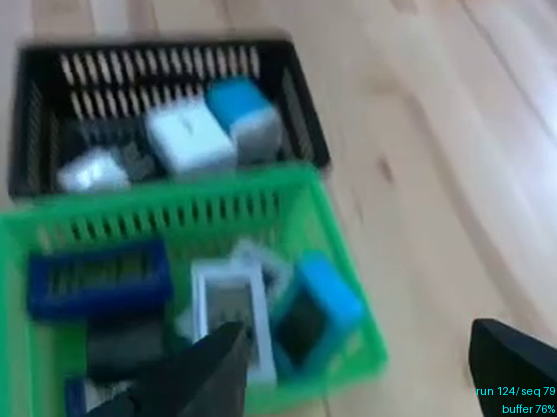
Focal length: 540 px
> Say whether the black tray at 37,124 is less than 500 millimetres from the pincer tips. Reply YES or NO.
YES
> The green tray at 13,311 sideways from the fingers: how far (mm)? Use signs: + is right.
-139
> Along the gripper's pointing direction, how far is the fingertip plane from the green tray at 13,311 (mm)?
105
